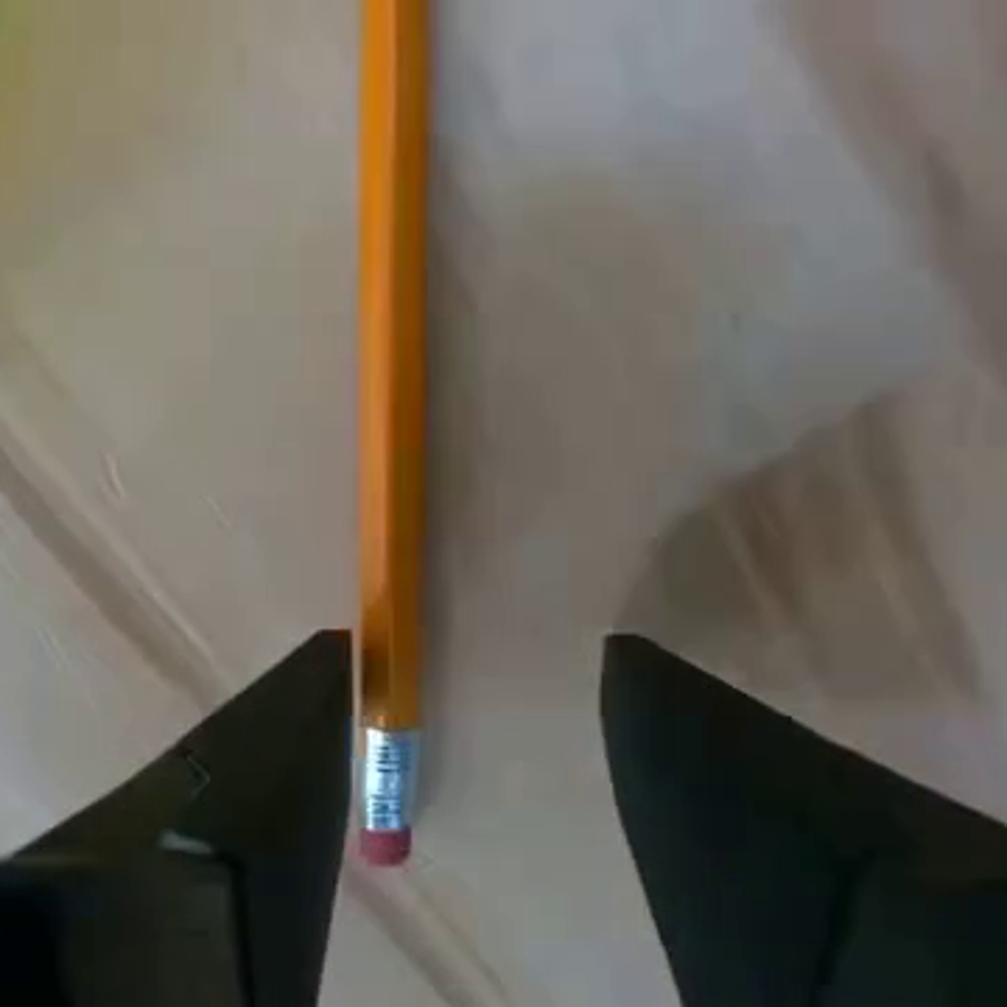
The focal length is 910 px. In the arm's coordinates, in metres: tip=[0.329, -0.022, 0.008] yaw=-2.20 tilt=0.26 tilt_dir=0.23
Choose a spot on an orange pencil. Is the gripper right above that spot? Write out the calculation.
Orange pencil: at (398, 65)
Where the gripper would land: (485, 655)
Error right in the picture ≈ -0.010 m
Error up in the picture ≈ 0.068 m
Picture right, in the arm's axes = (cos(yaw), sin(yaw)) = (cos(-2.20), sin(-2.20)) = (-0.589, -0.808)
Picture up, in the arm's axes = (-sin(yaw), cos(yaw)) = (0.808, -0.589)
Move = error right * picture right + error up * picture up = -0.010 * (-0.589, -0.808) + 0.068 * (0.808, -0.589) = (0.061, -0.032) m
Target = tip + move = (0.329, -0.022) + (0.061, -0.032) = (0.390, -0.054) m
Length of the move = sqrt(0.061^2 + (-0.032)^2) = 0.069 m
Lined up (within 0.02 m)? 0.069 >= 0.02, so no
